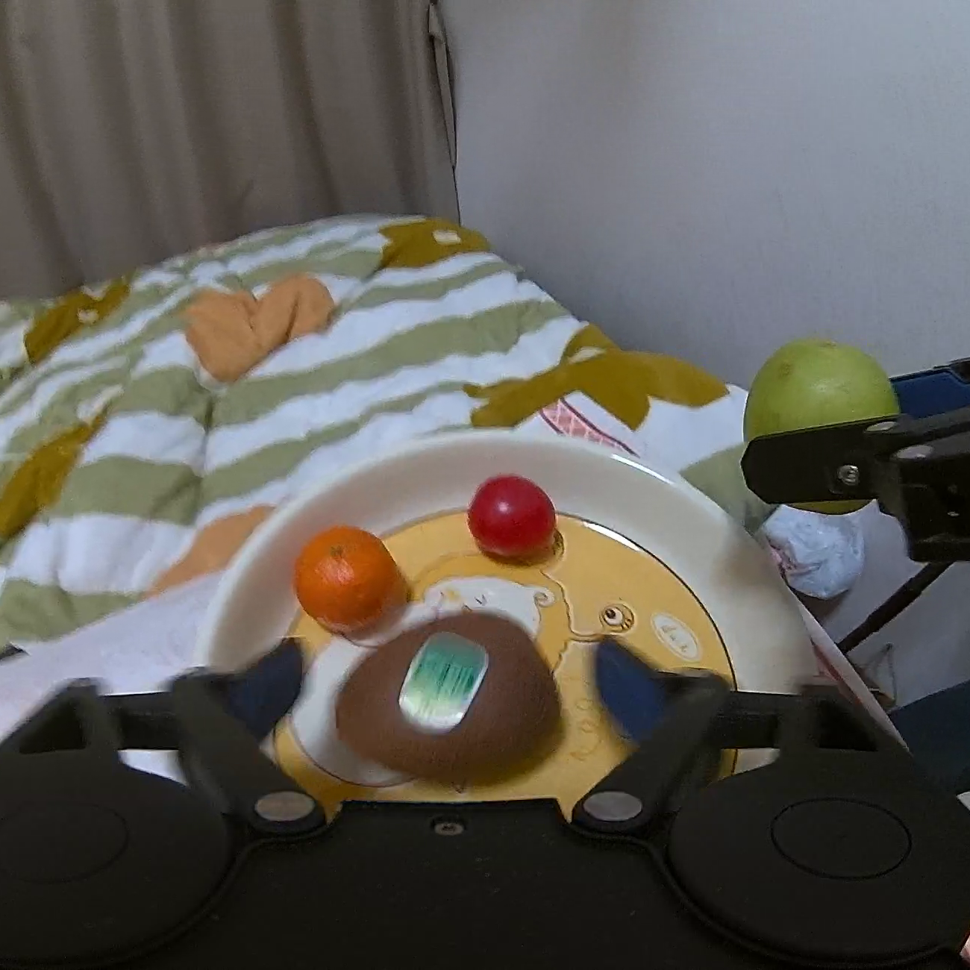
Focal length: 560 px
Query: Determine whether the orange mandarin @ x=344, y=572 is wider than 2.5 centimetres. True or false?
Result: true
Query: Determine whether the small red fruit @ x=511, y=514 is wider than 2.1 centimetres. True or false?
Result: true
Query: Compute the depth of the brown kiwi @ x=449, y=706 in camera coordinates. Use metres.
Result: Depth: 0.136 metres.
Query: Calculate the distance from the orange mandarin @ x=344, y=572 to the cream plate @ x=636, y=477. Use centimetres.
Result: Estimated: 11.9 centimetres.
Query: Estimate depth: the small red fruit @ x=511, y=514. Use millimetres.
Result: Depth: 207 millimetres.
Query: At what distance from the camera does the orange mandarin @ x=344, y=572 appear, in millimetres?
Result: Somewhere near 184 millimetres.
